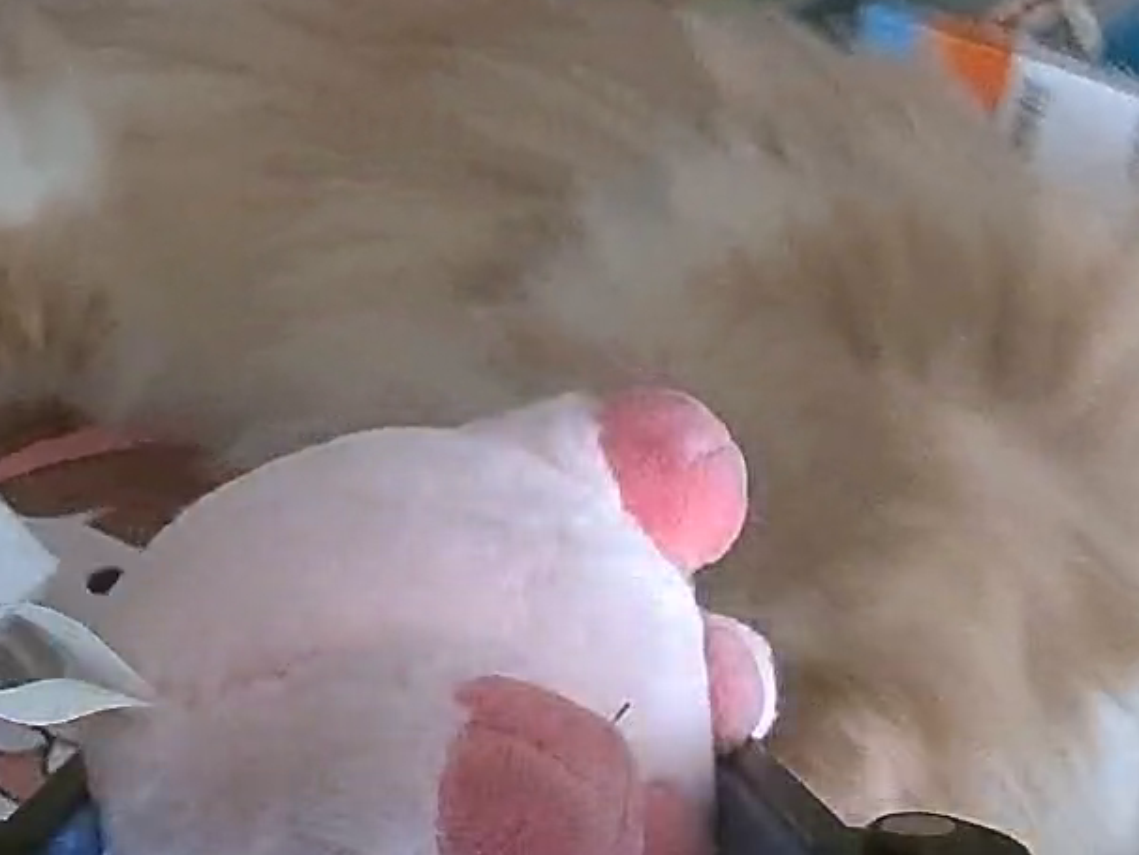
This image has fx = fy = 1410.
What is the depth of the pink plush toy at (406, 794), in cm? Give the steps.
Actual size ≈ 5.1 cm
Edges: (98, 807), (713, 782)
Size in pixels = sqrt((713 - 98)^2 + (807 - 782)^2) = 616 px
Distance = focal length * actual size / size in pixels = 1410 * 5.1 / 616 = 11.7 cm
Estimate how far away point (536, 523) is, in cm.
12.5
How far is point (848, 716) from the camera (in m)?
0.197
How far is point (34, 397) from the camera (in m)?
0.377
